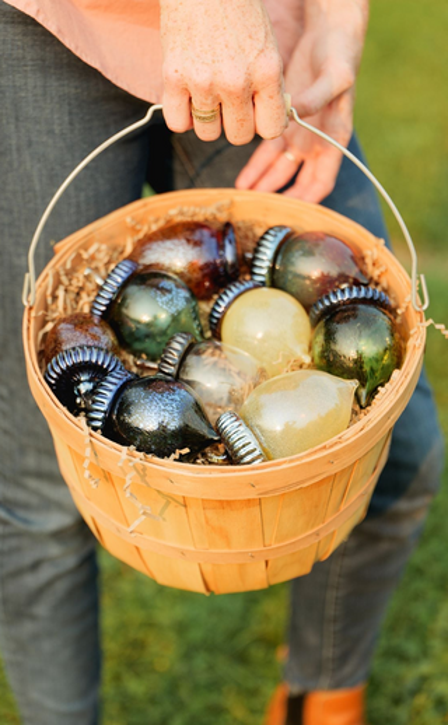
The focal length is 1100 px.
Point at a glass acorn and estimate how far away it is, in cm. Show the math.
Pixel: (287, 416)
Edge pixels: (224, 442), (356, 386)
Span in the image = sqrt((356 - 224)**2 + (442 - 386)**2) = 143 px
Real span ~ 9.6 cm
Distance from the camera = focal length * real span / span in the image = 1100 * 9.6 / 143 = 73.8 cm
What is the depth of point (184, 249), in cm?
86.1
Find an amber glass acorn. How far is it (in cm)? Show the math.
Pixel: (192, 255)
Edge pixels: (136, 244), (237, 263)
Span in the image = sqrt((237 - 136)**2 + (263 - 244)**2) = 103 px
Real span ~ 8.1 cm
Distance from the camera = focal length * real span / span in the image = 1100 * 8.1 / 103 = 86.5 cm
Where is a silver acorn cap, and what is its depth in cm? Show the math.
Pixel: (347, 300)
Edge pixels: (310, 310), (385, 294)
Span in the image = sqrt((385 - 310)**2 + (310 - 294)**2) = 77 px
Real span ~ 5.7 cm
Distance from the camera = focal length * real span / span in the image = 1100 * 5.7 / 77 = 81.4 cm
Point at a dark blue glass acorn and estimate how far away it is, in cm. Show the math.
Pixel: (151, 414)
Edge pixels: (93, 396), (219, 437)
Span in the image = sqrt((219 - 93)**2 + (437 - 396)**2) = 133 px
Real span ~ 8.9 cm
Distance from the camera = focal length * real span / span in the image = 1100 * 8.9 / 133 = 73.6 cm
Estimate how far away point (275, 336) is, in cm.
81.7
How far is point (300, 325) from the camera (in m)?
0.828
